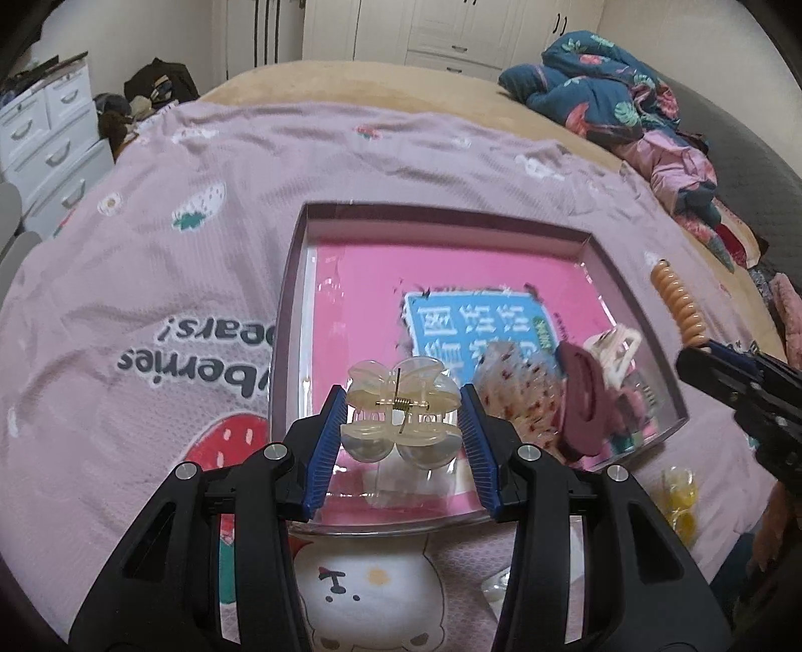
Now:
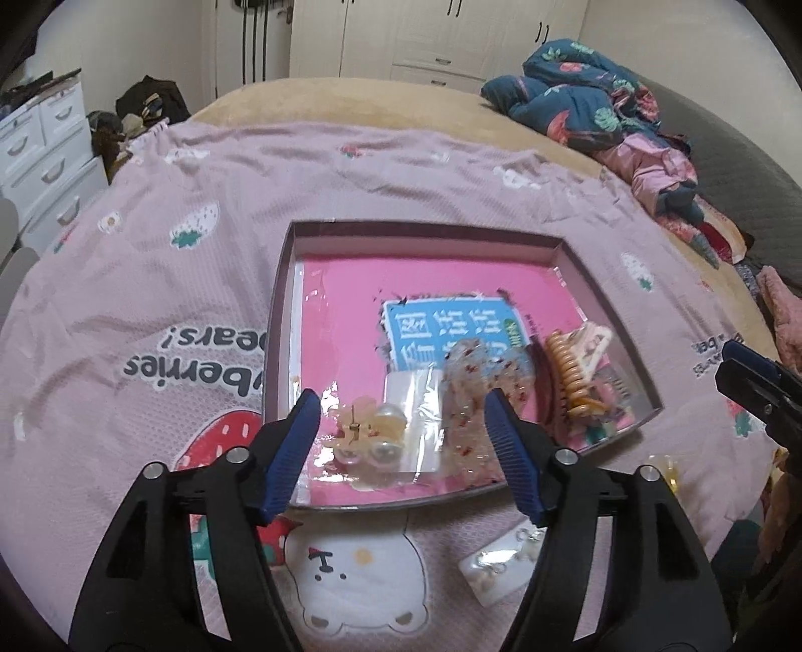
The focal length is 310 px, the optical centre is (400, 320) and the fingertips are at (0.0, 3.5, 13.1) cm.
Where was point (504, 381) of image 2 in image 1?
[534, 388]
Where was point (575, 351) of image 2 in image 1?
[606, 355]
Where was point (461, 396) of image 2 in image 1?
[495, 405]
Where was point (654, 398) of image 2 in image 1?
[680, 407]
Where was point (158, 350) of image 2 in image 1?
[154, 343]
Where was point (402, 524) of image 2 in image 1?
[422, 543]
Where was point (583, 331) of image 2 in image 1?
[614, 334]
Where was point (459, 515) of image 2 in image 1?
[484, 534]
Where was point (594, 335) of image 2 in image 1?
[623, 339]
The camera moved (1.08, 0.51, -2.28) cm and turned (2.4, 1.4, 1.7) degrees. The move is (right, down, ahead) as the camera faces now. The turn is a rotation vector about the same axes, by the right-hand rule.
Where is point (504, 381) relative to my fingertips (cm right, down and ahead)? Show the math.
Same point in image 1: (534, 388)
Lens distortion: too large to triangulate
Estimated depth ≈ 20.1 cm
Right of the camera ≈ 7.1 cm
Down from the camera ≈ 4.2 cm
From the fingertips = (right, down, depth) - fingertips = (7.1, 4.2, 20.1) - (0.0, 3.5, 13.1) = (7.1, 0.7, 7.0) cm
If I closed now, would that point be between the fingertips? no
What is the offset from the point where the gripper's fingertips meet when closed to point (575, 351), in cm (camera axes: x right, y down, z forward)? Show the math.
Same point in image 1: (606, 355)
Lens distortion: too large to triangulate
Estimated depth ≈ 22.6 cm
Right of the camera ≈ 14.5 cm
Down from the camera ≈ 2.6 cm
From the fingertips = (right, down, depth) - fingertips = (14.5, 2.6, 22.6) - (0.0, 3.5, 13.1) = (14.5, -0.9, 9.5) cm
If I closed now, would that point be between the fingertips? no
